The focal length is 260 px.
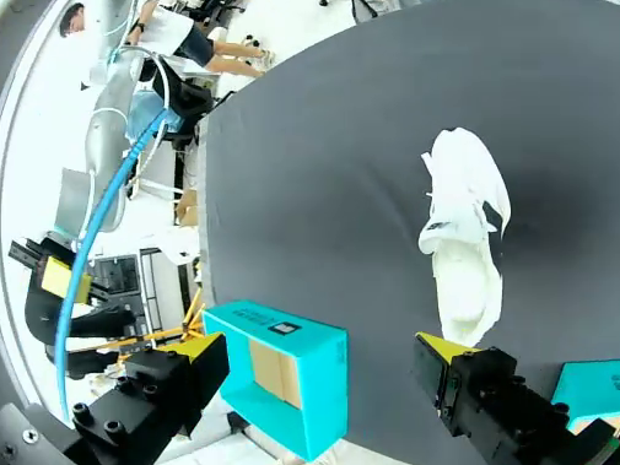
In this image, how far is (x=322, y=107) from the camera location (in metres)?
0.51

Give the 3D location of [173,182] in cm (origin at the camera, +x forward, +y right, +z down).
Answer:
(280.5, -165.8, -61.7)

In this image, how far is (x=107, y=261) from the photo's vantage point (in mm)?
1900

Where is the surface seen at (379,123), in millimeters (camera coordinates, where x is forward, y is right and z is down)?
(421, 123, -195)

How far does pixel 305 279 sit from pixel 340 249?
119mm

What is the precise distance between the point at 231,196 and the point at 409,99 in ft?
1.84

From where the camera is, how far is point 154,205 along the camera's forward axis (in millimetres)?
2598

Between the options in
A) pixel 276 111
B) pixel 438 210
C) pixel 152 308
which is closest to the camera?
pixel 438 210

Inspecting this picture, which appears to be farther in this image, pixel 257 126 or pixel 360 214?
pixel 257 126

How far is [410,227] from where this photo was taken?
0.40 metres

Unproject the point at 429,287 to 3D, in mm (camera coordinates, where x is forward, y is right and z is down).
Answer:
(375, 189, 88)

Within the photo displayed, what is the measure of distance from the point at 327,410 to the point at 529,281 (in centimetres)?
43.9

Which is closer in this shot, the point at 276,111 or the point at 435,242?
the point at 435,242

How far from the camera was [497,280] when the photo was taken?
243 millimetres

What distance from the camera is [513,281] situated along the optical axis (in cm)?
28.2

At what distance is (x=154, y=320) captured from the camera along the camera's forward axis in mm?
2599

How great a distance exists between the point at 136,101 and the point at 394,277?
2.25 m

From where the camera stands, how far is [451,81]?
0.33 m

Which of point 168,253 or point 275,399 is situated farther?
point 168,253

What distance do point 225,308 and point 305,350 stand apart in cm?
32.0

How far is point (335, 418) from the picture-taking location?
459 millimetres

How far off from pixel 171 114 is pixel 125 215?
4.357ft

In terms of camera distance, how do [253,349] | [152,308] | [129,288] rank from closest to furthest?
[253,349], [129,288], [152,308]
